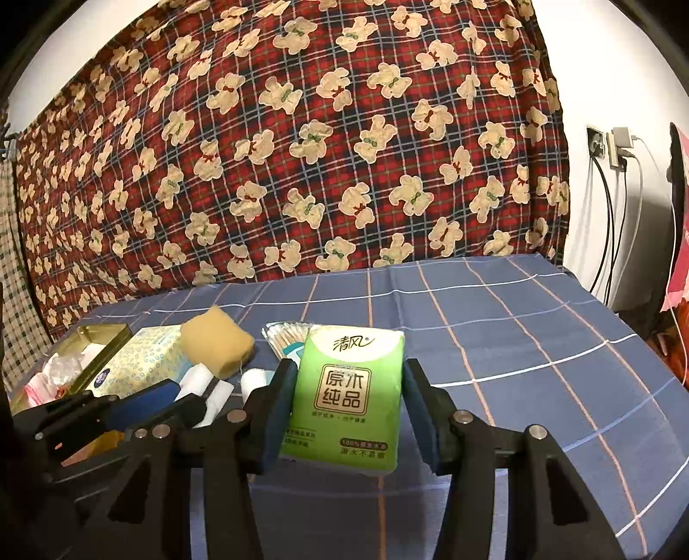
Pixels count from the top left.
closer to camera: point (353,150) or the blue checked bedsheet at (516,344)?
blue checked bedsheet at (516,344)

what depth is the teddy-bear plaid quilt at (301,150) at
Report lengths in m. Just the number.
0.376

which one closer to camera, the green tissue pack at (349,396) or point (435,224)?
green tissue pack at (349,396)

